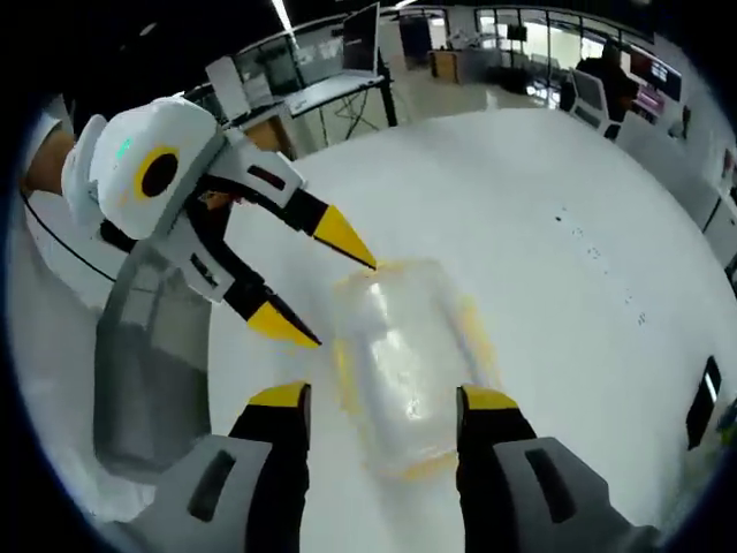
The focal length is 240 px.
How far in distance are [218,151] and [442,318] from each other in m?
0.258

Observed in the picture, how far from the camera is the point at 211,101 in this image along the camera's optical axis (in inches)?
119.74

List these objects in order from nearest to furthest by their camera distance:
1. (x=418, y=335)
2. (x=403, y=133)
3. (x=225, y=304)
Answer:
1. (x=418, y=335)
2. (x=225, y=304)
3. (x=403, y=133)

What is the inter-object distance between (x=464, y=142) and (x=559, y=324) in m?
0.452

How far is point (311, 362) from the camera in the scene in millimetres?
264

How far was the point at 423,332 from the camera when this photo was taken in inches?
10.23

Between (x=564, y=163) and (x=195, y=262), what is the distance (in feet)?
2.136

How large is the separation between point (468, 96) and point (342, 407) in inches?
167.58

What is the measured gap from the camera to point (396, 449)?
0.194 m

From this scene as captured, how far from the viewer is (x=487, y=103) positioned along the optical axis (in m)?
2.601

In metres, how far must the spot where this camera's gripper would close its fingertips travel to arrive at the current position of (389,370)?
0.123

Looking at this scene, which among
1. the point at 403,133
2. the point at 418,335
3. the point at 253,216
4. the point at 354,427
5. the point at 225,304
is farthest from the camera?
the point at 403,133

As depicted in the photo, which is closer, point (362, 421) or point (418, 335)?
point (362, 421)

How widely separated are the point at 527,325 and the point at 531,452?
0.732 feet

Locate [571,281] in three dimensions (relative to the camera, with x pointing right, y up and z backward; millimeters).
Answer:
(253, -3, -247)

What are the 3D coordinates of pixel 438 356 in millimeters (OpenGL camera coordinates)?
(62, -80, -241)

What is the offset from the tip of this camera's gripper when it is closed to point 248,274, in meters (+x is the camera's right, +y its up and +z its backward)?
(-0.090, 0.058, -0.004)

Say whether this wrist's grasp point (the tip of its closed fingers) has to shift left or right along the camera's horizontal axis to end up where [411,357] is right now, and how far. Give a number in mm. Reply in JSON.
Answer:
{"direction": "right", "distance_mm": 23}

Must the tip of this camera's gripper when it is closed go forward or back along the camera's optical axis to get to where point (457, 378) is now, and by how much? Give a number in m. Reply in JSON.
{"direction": "forward", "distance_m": 0.096}

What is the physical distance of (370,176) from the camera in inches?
17.91

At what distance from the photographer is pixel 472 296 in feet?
0.887

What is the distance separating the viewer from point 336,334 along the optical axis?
0.279 m

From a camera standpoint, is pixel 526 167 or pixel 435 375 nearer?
pixel 435 375

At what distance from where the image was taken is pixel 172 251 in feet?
0.353

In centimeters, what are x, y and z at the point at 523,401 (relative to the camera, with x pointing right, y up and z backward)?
(14.5, -12.3, -19.2)

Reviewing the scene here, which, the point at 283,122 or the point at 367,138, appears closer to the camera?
the point at 367,138

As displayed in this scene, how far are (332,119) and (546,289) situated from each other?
3.531 feet
